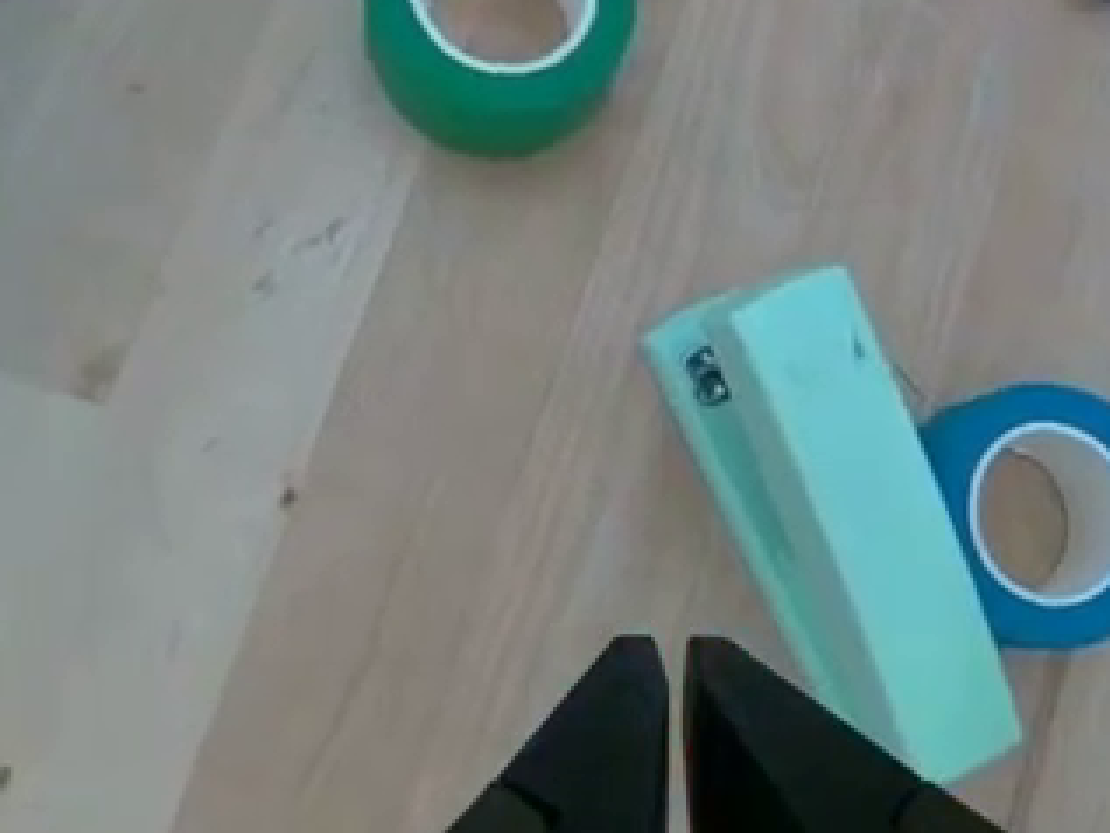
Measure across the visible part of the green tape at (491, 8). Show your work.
True size ≈ 6.1 cm
Opposite edges: (365, 8), (635, 8)
Apparent size = 635 - 365 = 270 px
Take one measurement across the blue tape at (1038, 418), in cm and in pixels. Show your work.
True size ≈ 6.1 cm
Opposite edges: (1017, 387), (1109, 636)
Apparent size = sqrt((1109 - 1017)^2 + (636 - 387)^2) = 265 px
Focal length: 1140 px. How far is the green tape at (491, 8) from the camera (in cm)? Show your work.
Depth = focal length * true size / apparent size = 1140 * 6.1 / 270 = 25.8 cm
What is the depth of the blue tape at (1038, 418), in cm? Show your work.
Depth = focal length * true size / apparent size = 1140 * 6.1 / 265 = 26.2 cm
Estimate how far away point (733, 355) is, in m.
0.228
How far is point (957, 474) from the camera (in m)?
0.257
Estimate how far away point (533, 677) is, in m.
0.262
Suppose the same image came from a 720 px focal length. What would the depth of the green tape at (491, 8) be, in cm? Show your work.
Depth = focal length * true size / apparent size = 720 * 6.1 / 270 = 16.3 cm
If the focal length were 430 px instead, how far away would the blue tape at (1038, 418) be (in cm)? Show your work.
Depth = focal length * true size / apparent size = 430 * 6.1 / 265 = 9.9 cm
